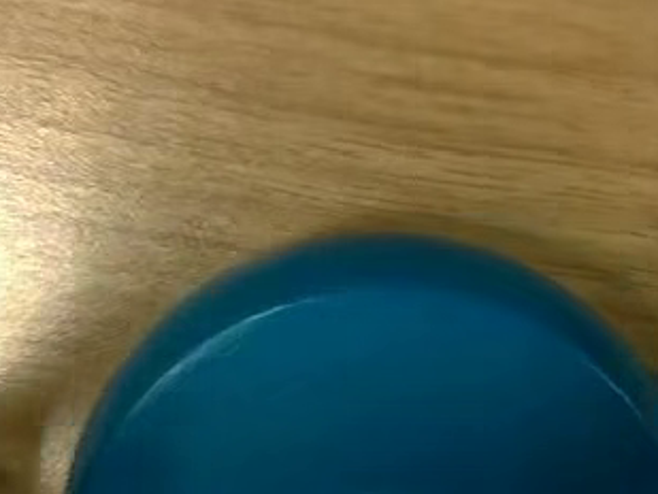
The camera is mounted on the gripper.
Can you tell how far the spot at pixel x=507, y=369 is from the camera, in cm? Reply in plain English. About 7.7 cm.
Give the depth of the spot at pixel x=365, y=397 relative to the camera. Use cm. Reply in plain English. About 7.7 cm from the camera.
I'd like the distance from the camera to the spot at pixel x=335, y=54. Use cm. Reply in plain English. Somewhere near 9.2 cm.
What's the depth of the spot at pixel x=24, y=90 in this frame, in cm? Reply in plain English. 9.4 cm from the camera.
